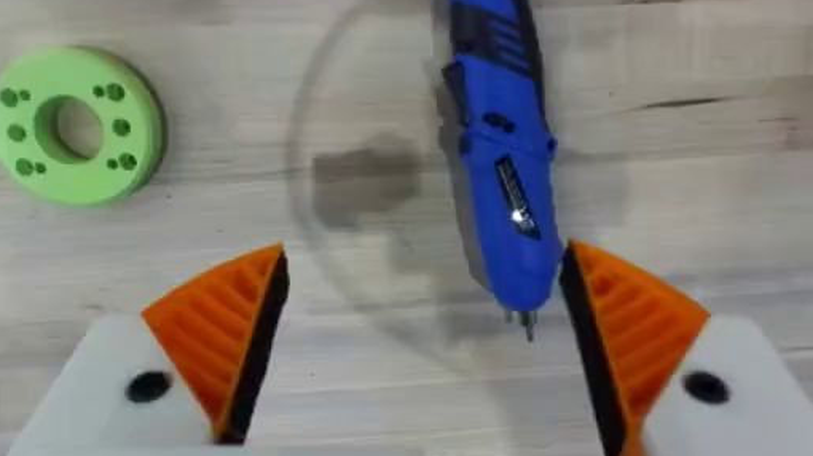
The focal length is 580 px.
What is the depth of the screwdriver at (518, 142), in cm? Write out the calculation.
True span ≈ 5.3 cm
Edge pixels: (459, 149), (554, 138)
Span in the image = √((554 - 459)² + (149 - 138)²) = 96 px
Depth = focal length × true span / span in the image = 580 × 5.3 / 96 = 32.0 cm
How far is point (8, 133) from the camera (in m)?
0.325
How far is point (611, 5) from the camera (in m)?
0.339
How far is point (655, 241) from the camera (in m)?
0.378
